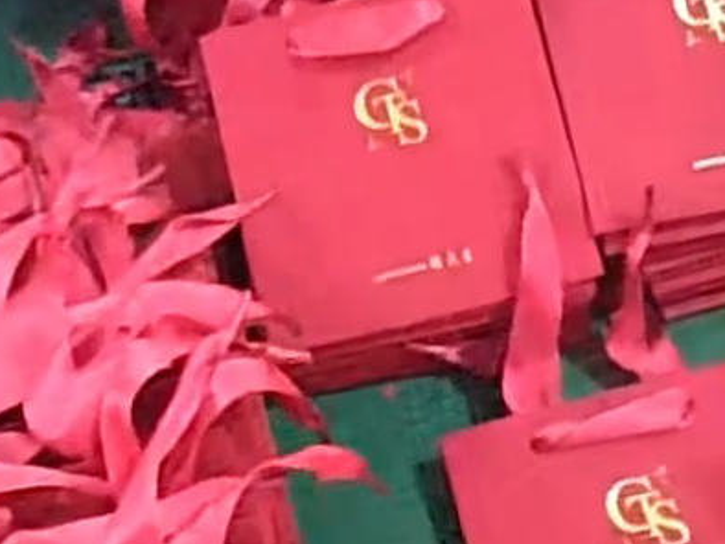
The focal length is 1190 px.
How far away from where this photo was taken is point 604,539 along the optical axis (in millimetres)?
462

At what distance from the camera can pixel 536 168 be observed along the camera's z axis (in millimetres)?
484

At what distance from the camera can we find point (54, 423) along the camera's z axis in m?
0.39

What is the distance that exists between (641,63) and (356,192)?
0.443 ft

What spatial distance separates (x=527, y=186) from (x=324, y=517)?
0.520 feet

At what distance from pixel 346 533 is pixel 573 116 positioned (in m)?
0.20

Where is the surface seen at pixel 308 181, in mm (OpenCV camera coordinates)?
(-23, -38, 499)

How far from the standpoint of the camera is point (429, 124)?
493 millimetres

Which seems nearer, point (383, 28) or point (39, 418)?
point (39, 418)

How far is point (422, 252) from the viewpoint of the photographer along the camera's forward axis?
499 millimetres

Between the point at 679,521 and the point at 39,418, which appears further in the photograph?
the point at 679,521

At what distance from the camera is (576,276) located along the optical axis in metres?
0.49

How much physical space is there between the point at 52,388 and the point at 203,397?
2.11 inches

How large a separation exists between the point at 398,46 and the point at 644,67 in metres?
0.11

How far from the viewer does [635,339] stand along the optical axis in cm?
50.4

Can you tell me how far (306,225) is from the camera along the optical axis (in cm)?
50.1

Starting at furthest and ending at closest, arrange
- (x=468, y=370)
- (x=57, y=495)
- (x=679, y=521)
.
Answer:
(x=468, y=370) → (x=679, y=521) → (x=57, y=495)

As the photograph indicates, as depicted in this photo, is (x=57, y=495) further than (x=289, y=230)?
No

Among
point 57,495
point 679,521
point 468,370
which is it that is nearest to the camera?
point 57,495

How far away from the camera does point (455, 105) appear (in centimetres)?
49.1

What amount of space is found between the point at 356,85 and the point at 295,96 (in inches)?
1.02

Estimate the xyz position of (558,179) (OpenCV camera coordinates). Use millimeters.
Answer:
(81, -38, 486)

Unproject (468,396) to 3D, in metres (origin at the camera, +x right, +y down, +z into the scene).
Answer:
(0.046, 0.053, 0.517)
